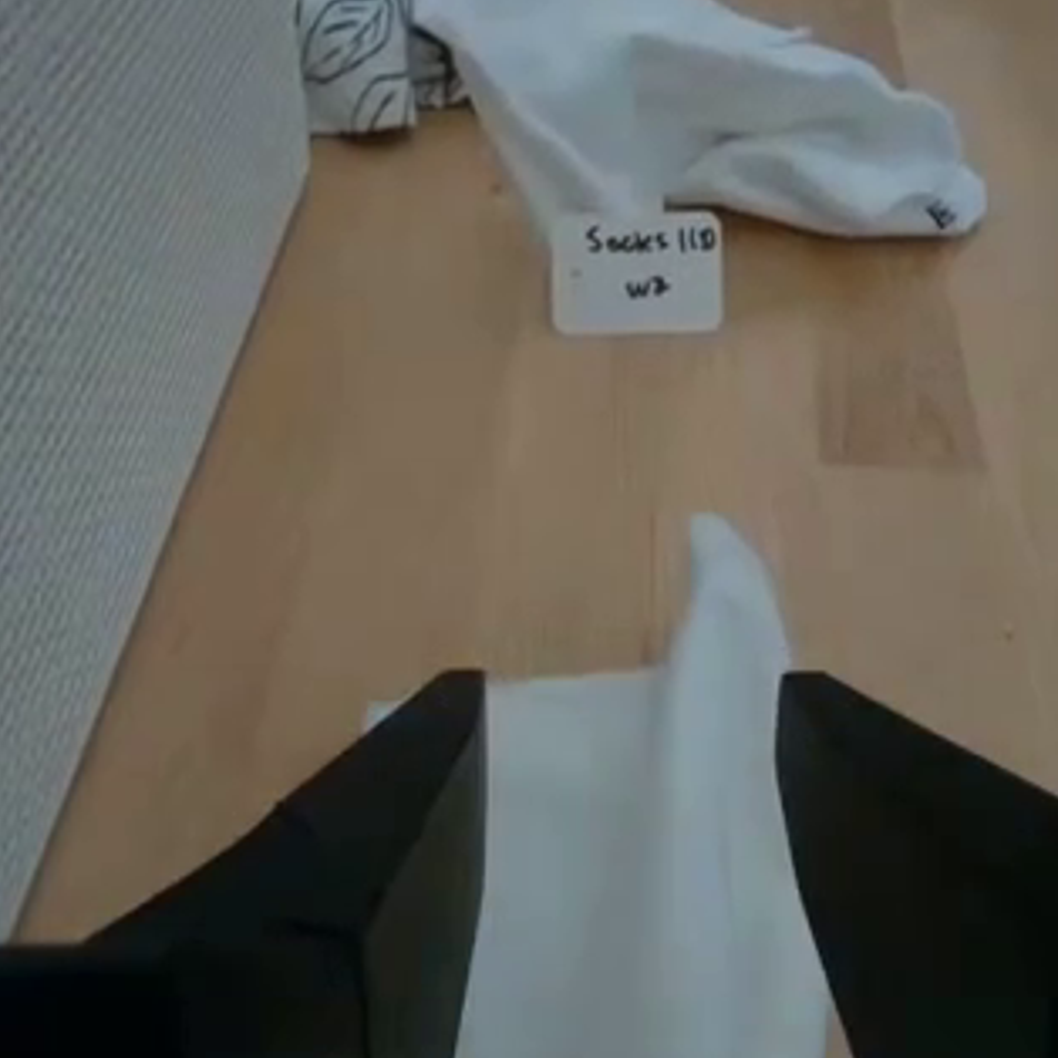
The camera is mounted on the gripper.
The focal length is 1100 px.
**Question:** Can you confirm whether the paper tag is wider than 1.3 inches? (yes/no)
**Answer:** Yes

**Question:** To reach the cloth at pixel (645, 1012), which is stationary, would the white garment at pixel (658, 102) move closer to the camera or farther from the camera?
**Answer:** closer

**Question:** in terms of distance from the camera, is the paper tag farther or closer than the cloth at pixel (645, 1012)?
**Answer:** farther

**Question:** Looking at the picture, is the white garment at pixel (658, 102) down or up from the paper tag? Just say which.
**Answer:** up

